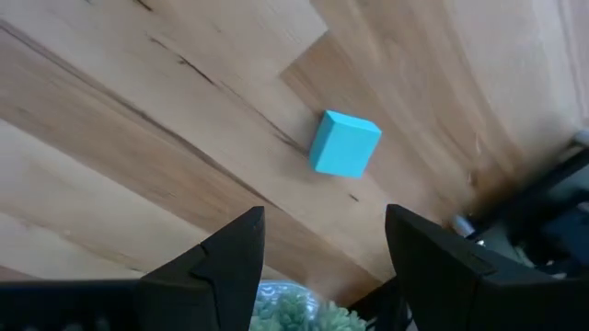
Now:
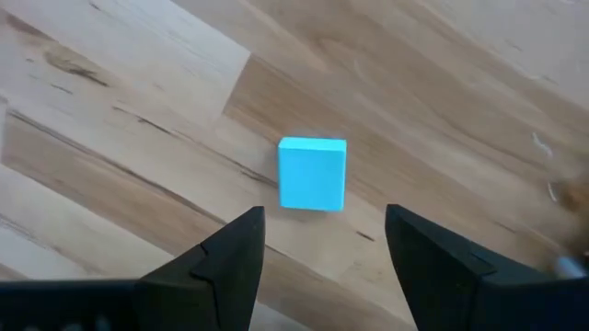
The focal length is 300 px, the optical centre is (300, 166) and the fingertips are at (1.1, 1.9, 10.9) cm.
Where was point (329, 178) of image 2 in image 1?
[358, 152]
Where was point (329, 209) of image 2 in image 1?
[348, 176]
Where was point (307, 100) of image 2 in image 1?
[356, 83]
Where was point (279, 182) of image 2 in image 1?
[321, 150]
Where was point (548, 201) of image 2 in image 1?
[465, 181]
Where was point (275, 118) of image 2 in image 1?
[323, 91]
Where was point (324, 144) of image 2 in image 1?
[364, 124]
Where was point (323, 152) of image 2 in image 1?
[364, 131]
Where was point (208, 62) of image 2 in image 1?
[283, 24]
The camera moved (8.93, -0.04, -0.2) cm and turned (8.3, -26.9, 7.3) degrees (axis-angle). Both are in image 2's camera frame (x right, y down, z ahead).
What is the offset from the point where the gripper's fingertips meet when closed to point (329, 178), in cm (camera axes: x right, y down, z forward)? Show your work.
Match in image 1: (358, 152)
Lens distortion: small
With the camera's turn undone = (358, 152) rotated by (-8.3, 26.9, -7.3) degrees = (533, 179)
Parallax in x = 533 - 329 = 204 px
Pixels from centre = 533 - 300 = 233 px
Depth = (focal length × move right - pixels from centre × move ahead) / parallax = (300 × 8.93 - 233 × (-0.2)) / 204 = (2679 - (-46.6)) / 204 = 2725.6 / 204 = 13.4 cm
Right of the camera = (x - centre x) × depth / focal length = (329 - 300) × 13.4 / 300 = 1.3 cm
Down from the camera = (y - centre y) × depth / focal length = (178 - 166) × 13.4 / 300 = 0.5 cm
Offset = (right, down, depth) - fingertips = (1.3, 0.5, 13.4) - (1.1, 1.9, 10.9) = (0.2, -1.4, 2.5) cm
Would the fingertips close on that exact spot? no
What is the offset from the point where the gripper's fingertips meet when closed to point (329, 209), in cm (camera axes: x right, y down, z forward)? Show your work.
Match in image 1: (348, 176)
Lens distortion: small
With the camera's turn undone = (348, 176) rotated by (-8.3, 26.9, -7.3) degrees = (525, 210)
Parallax in x = 525 - 329 = 196 px
Pixels from centre = 525 - 300 = 225 px
Depth = (focal length × move right - pixels from centre × move ahead) / parallax = (300 × 8.93 - 225 × (-0.2)) / 196 = (2679 - (-45)) / 196 = 2724 / 196 = 13.9 cm
Right of the camera = (x - centre x) × depth / focal length = (329 - 300) × 13.9 / 300 = 1.3 cm
Down from the camera = (y - centre y) × depth / focal length = (209 - 166) × 13.9 / 300 = 2.0 cm
Offset = (right, down, depth) - fingertips = (1.3, 2.0, 13.9) - (1.1, 1.9, 10.9) = (0.2, 0.1, 3.0) cm
Would the fingertips close on that exact spot? no
